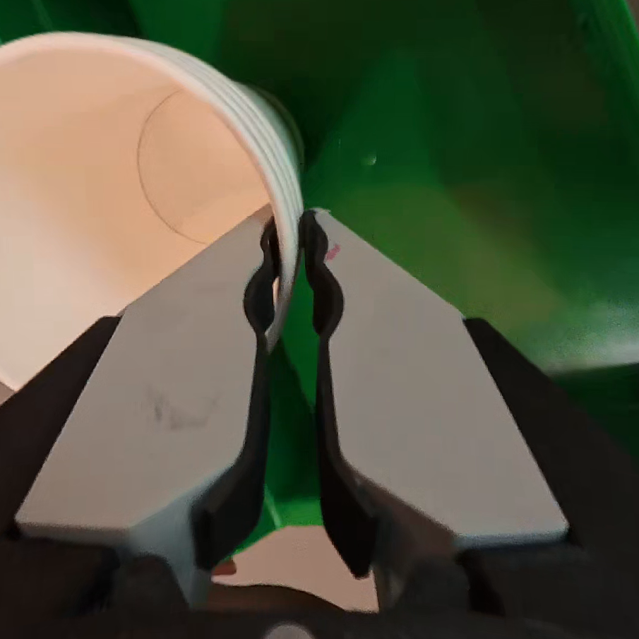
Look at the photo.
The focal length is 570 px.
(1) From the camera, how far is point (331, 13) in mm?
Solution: Roughly 223 millimetres
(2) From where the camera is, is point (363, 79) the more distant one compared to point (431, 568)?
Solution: Yes
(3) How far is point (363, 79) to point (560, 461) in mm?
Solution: Roughly 193 millimetres
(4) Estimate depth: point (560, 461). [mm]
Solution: Roughly 76 millimetres
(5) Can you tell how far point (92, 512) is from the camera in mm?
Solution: Roughly 67 millimetres
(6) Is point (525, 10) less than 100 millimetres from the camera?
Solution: No
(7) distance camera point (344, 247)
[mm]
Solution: Roughly 114 millimetres
